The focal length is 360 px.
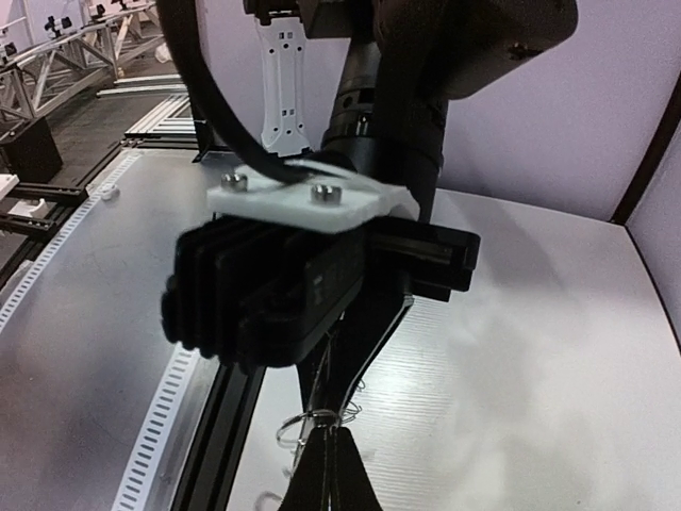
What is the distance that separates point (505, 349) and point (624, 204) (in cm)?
57.6

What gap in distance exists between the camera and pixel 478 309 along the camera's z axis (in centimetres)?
50.3

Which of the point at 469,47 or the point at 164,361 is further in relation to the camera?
the point at 164,361

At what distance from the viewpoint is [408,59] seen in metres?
0.110

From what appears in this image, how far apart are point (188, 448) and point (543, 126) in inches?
31.70

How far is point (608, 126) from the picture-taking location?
0.576m

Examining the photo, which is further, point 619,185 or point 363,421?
point 619,185

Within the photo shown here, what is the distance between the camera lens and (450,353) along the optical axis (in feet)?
1.487

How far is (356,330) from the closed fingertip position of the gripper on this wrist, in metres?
0.050

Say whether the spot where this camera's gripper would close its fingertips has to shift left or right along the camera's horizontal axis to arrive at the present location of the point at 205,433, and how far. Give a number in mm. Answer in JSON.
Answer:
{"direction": "left", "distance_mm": 145}

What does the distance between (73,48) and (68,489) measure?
14.958 feet

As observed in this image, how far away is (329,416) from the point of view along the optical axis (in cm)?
13.7

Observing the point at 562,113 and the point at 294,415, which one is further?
the point at 562,113

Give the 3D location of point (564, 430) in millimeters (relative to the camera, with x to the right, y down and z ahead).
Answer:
(301, 224, 366)

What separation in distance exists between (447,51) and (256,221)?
79mm

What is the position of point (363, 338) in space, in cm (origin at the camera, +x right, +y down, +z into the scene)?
(1.2, 3.1, 13.6)

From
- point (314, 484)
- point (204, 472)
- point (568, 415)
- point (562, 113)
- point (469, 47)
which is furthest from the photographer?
point (562, 113)

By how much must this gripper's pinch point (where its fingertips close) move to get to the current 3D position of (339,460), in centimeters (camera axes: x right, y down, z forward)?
(0.2, -0.5, -1.8)

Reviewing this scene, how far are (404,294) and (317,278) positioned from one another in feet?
0.203

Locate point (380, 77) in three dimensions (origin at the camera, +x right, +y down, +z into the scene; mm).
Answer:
(19, -69, 129)

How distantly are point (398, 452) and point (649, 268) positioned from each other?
0.686 metres

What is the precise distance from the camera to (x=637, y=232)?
638 millimetres

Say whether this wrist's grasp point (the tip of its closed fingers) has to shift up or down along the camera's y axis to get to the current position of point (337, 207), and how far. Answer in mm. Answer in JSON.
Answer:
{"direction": "up", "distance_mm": 65}

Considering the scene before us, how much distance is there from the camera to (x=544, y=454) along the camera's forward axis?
348mm

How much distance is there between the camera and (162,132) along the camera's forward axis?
33.53 inches

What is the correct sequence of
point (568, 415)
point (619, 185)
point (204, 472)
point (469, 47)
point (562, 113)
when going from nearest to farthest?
point (469, 47), point (204, 472), point (568, 415), point (562, 113), point (619, 185)

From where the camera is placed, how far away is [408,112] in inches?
5.40
